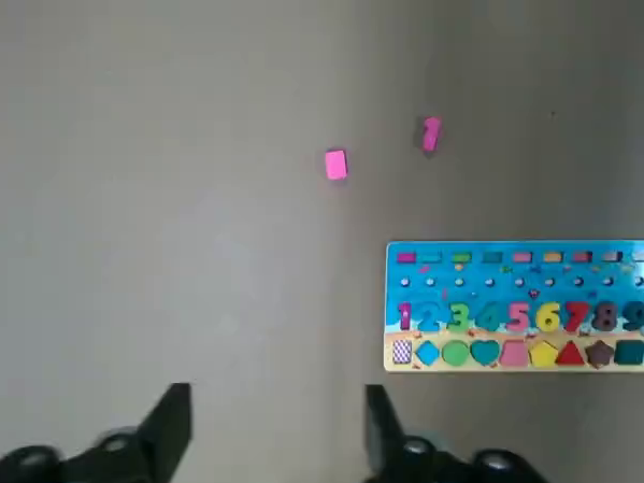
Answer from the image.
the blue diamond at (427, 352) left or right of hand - right
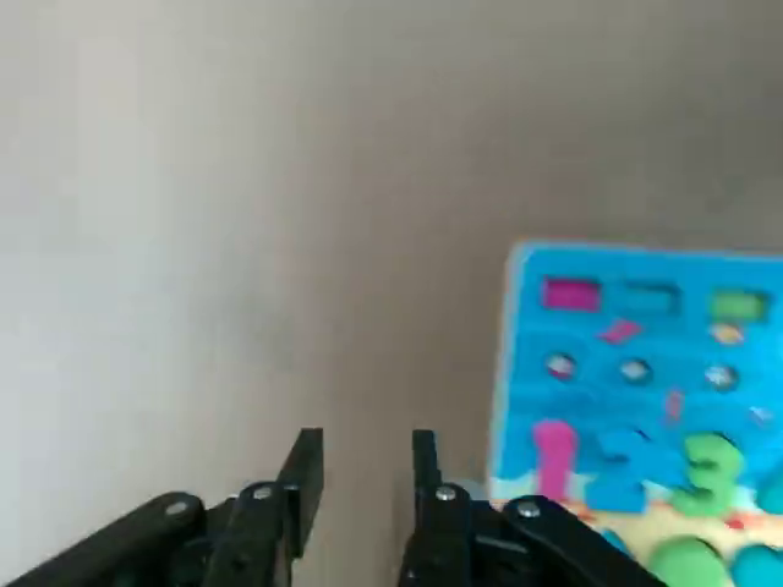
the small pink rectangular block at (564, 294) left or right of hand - right
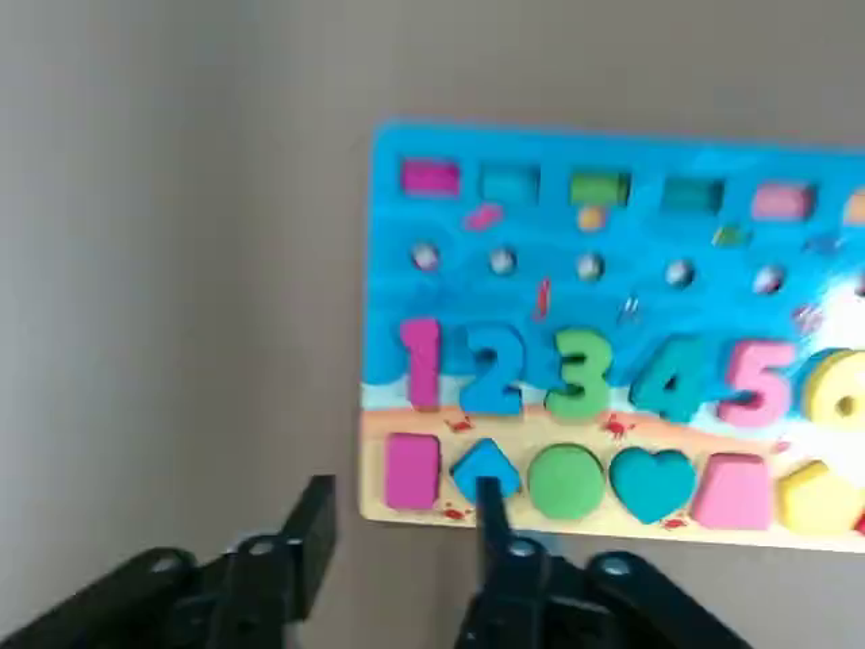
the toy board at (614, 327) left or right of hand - right
